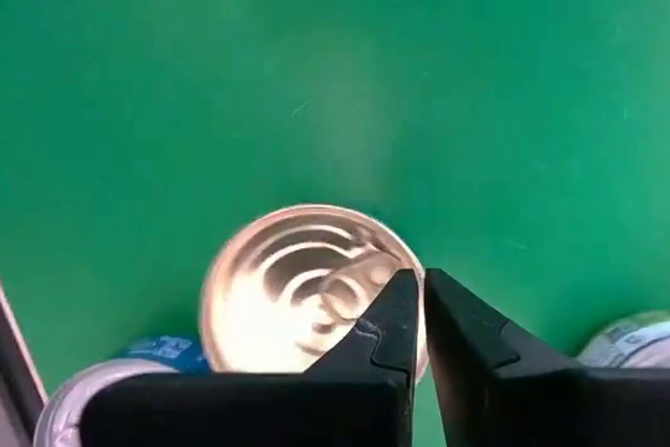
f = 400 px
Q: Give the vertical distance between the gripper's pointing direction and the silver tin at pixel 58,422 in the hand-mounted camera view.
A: Down: 8.0cm.
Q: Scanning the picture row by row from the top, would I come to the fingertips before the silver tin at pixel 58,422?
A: Yes.
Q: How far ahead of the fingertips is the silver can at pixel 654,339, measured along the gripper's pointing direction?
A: Approximately 3.8cm.
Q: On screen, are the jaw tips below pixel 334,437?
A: No.
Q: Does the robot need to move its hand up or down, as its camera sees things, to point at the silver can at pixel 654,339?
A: Down.
